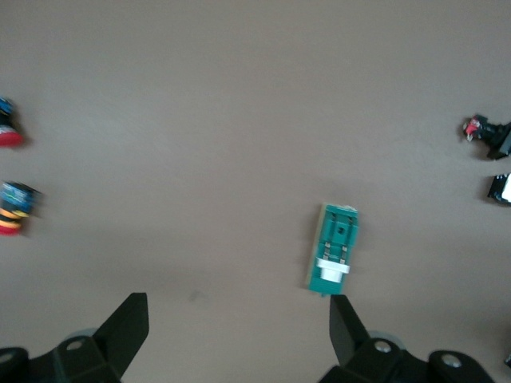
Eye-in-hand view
Distance from the claw tips to the switch at x=335, y=249 is estimated at 0.264m.
